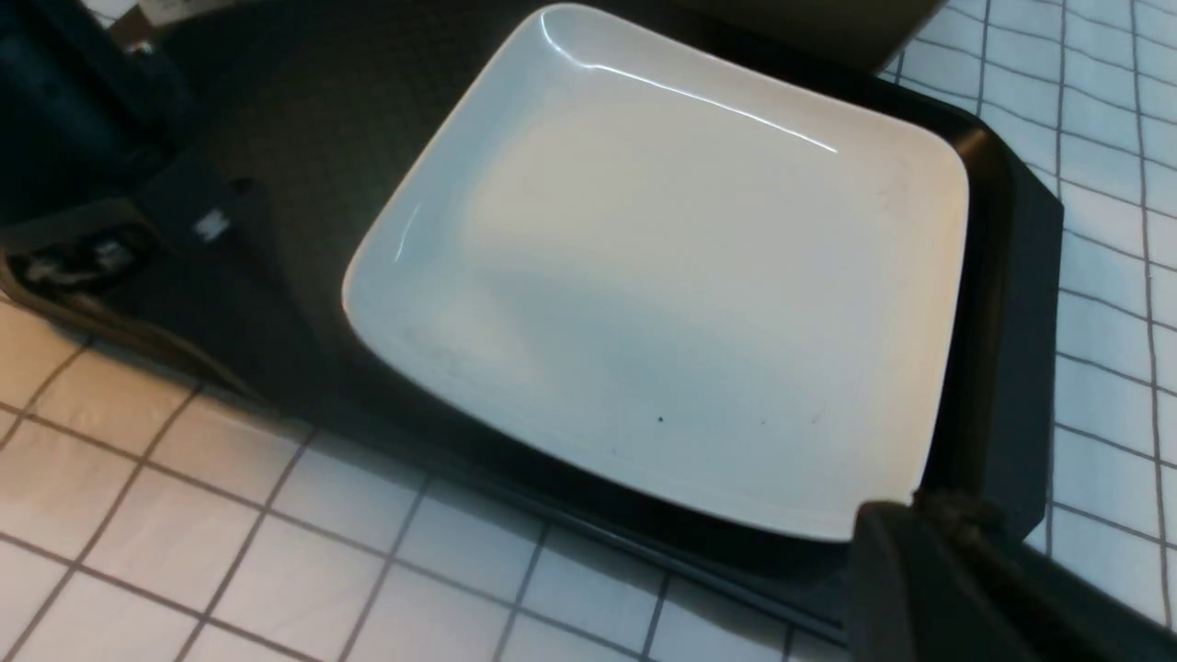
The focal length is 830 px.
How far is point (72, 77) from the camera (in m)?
0.210
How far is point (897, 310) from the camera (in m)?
0.402
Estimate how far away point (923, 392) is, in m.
0.373
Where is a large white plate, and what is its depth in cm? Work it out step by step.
Location: (656, 269)
Opposite edges: (408, 174), (943, 369)
Size in the image = sqrt((943 - 408)^2 + (369 - 174)^2) = 569 px
Actual size ≈ 25.8 cm
Distance from the camera = focal length * actual size / size in the image = 830 * 25.8 / 569 = 37.6 cm
